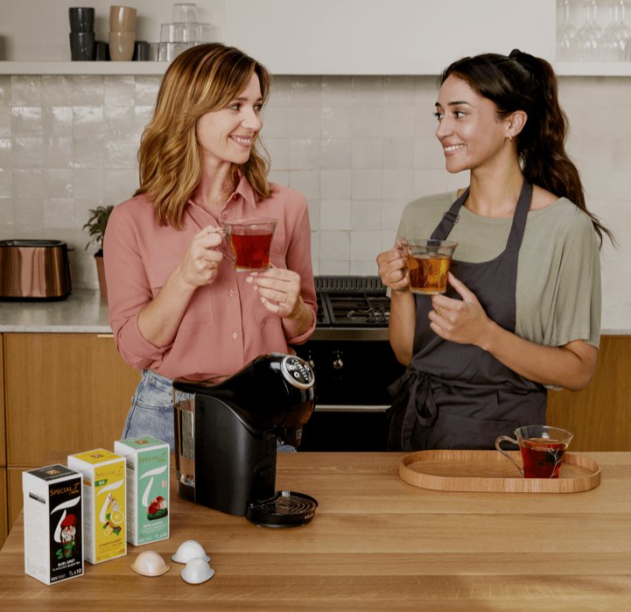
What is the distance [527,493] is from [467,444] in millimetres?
441

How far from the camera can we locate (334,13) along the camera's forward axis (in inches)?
118

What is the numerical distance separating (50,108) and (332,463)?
7.60 feet

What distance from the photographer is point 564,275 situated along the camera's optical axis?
2.00 m

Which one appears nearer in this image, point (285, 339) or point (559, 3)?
point (285, 339)

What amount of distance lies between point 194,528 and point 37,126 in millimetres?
2480

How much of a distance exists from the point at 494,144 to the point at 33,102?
7.02 ft

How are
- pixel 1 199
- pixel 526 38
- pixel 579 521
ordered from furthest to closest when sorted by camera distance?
pixel 1 199, pixel 526 38, pixel 579 521

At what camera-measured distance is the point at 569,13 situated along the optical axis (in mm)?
3350

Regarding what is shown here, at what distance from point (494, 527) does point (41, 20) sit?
2802 millimetres

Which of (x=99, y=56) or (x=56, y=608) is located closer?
(x=56, y=608)

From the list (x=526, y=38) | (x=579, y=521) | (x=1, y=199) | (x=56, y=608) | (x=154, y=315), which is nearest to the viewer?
(x=56, y=608)

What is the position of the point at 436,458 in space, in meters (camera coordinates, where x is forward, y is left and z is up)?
(1.77, -0.24, -0.30)

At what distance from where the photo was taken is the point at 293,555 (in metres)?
1.36

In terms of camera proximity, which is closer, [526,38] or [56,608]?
[56,608]

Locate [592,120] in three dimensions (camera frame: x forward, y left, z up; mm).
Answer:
(3498, -1090, 731)

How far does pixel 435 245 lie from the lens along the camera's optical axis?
176cm

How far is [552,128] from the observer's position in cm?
210

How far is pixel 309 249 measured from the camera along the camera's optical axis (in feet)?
6.99

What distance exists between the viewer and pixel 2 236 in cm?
358

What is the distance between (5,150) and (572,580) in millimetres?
2917

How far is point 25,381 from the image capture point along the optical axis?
2.98m

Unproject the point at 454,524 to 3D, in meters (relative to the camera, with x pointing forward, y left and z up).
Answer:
(1.47, -0.23, -0.36)
